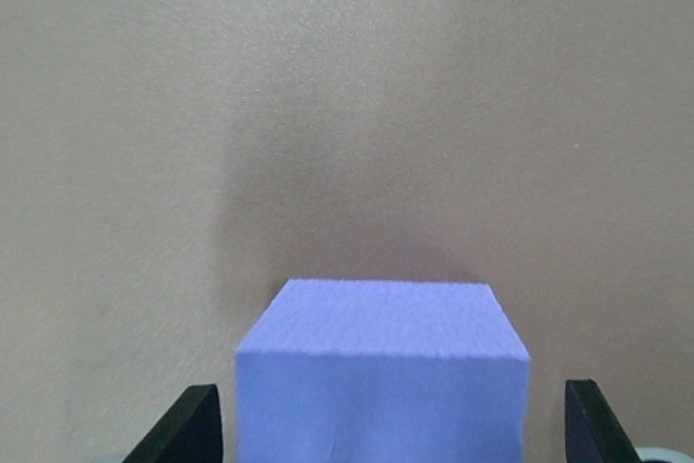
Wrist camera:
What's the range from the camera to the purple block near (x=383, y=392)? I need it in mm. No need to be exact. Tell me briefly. 119 mm from the camera.
